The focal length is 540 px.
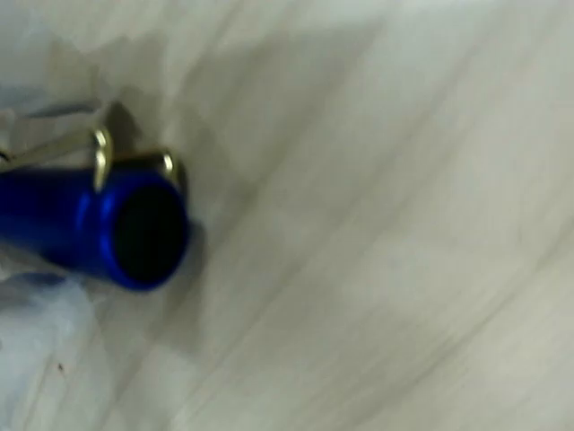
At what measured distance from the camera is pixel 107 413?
0.247 feet

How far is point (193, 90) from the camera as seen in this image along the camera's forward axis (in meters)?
0.061

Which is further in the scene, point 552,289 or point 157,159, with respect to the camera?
point 157,159

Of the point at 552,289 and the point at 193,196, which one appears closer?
the point at 552,289

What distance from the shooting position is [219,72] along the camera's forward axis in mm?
59

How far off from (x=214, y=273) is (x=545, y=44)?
4.3cm

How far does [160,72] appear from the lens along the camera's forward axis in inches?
2.55

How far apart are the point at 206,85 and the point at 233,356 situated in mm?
32

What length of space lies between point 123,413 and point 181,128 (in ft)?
0.144

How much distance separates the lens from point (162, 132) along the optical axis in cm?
6.5

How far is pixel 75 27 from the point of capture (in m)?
0.077

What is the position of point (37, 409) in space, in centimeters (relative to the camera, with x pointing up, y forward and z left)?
(-3.7, 8.8, 5.6)

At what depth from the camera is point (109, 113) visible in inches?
2.80

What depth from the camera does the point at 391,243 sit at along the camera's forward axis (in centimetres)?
4.9

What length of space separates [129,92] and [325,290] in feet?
0.130

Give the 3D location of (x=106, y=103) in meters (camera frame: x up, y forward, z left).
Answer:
(0.018, 0.072, 0.030)

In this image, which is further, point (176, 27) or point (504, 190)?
point (176, 27)

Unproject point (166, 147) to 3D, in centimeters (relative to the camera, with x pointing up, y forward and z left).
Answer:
(1.0, 6.4, 1.8)

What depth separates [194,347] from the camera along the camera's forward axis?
6.3 cm
